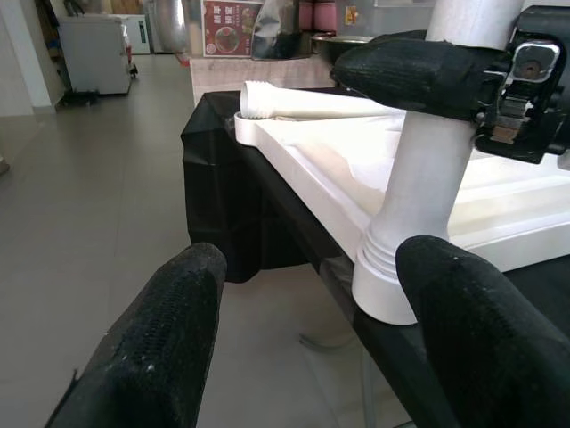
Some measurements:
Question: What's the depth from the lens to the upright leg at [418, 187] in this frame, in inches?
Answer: 6.8 in

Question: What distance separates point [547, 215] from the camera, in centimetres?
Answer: 27.6 cm

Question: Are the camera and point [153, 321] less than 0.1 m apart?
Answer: yep

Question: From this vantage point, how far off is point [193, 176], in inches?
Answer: 31.2 in

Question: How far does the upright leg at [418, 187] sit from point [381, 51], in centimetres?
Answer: 6.6 cm

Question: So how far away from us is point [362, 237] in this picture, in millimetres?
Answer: 232 mm

